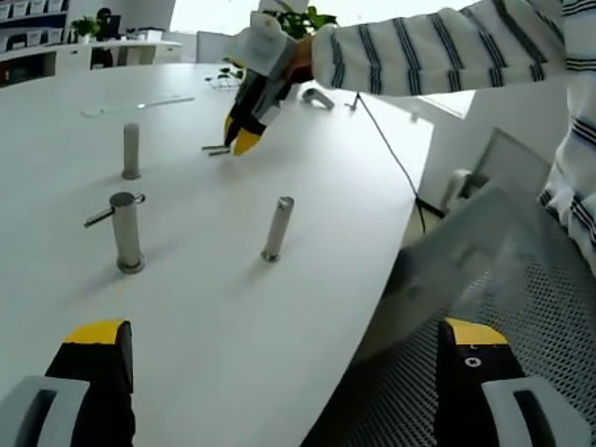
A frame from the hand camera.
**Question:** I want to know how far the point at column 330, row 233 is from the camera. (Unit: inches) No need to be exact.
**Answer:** 13

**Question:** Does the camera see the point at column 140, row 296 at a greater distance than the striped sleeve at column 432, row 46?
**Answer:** no

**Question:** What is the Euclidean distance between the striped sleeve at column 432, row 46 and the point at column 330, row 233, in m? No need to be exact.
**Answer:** 0.26

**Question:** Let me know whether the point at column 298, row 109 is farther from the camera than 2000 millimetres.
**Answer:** no

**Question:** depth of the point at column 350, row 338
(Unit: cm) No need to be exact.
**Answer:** 21

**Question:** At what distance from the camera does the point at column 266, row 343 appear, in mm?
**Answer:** 187

